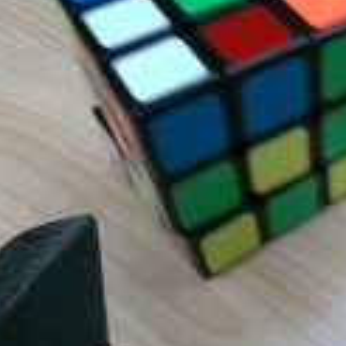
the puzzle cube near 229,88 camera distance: 11.8 centimeters
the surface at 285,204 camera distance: 14.9 centimeters
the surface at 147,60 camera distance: 12.3 centimeters
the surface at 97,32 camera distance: 13.2 centimeters
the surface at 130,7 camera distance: 13.6 centimeters
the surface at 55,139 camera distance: 20.0 centimeters
